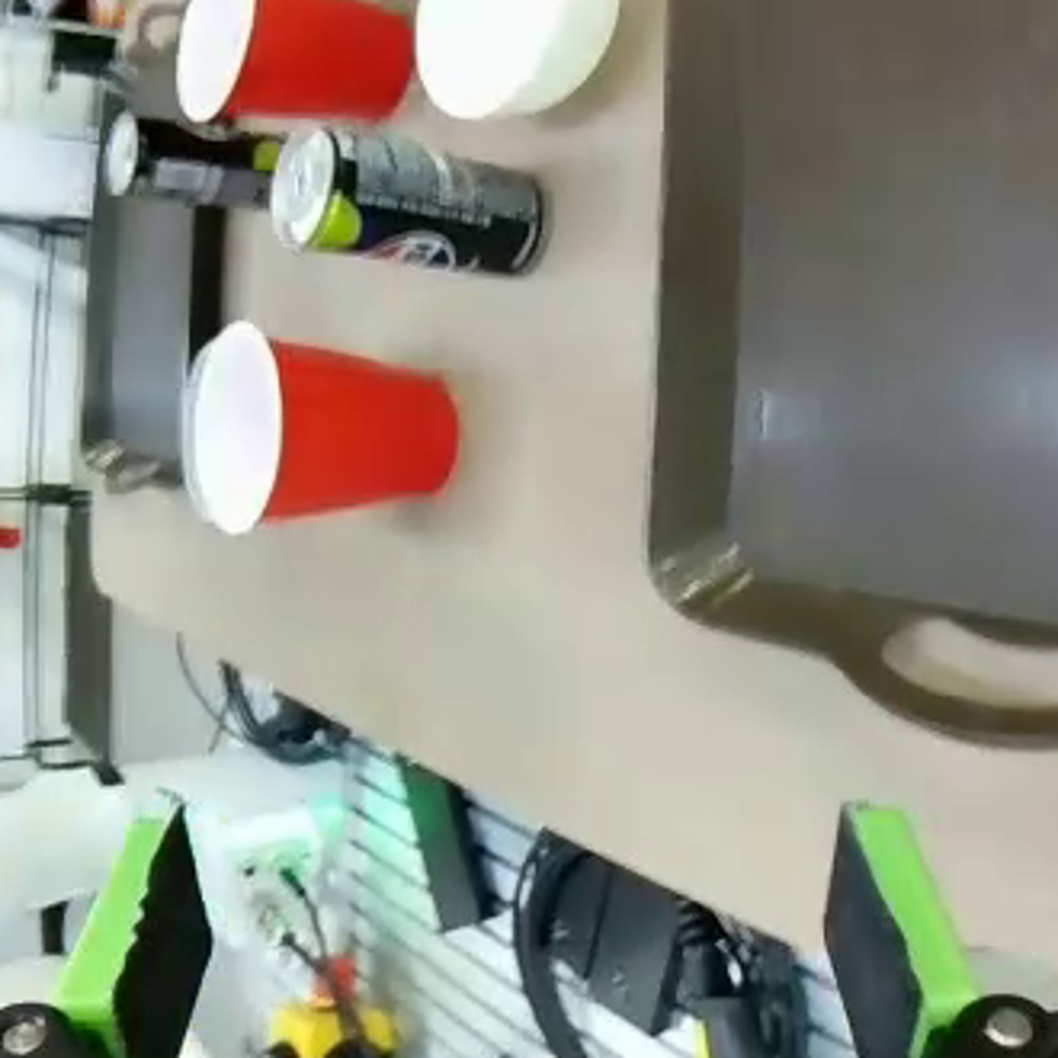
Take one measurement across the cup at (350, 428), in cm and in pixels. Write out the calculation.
True size ≈ 13.8 cm
Edge pixels: (184, 428), (456, 428)
Apparent size = 456 - 184 = 272 px
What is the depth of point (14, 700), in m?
4.250
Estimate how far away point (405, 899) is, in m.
0.889
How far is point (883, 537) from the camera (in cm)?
36.4
